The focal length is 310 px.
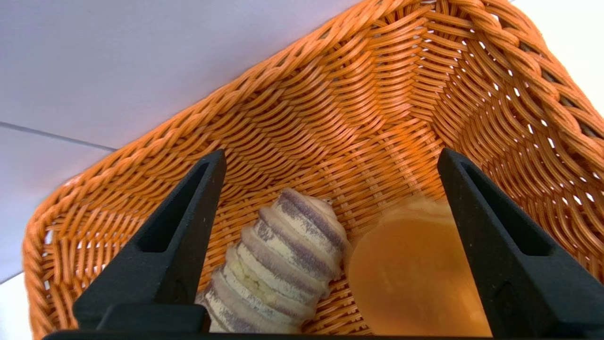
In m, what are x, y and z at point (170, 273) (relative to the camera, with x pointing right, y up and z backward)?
(-0.034, -0.025, -0.078)

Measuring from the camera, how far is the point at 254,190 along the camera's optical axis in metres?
0.23

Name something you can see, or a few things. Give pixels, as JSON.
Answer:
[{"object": "bun", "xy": [415, 273]}]

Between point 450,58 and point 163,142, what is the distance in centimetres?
16.5

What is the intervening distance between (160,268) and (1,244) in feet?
0.90

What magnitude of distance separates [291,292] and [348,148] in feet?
0.34

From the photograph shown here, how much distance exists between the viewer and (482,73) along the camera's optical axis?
160mm

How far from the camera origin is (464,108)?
18.2 centimetres

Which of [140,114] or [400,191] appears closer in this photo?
[140,114]

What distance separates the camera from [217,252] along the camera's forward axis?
0.769ft

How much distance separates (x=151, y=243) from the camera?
3.42 inches

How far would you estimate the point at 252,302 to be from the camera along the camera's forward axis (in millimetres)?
177

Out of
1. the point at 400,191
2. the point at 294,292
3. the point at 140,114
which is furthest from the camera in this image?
the point at 400,191

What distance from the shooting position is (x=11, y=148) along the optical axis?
153 mm

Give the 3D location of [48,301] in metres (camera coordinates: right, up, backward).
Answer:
(-0.152, -0.075, -0.181)

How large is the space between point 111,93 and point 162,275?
0.357 ft

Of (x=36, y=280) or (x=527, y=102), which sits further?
(x=36, y=280)

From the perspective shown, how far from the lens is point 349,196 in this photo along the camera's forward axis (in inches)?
8.49
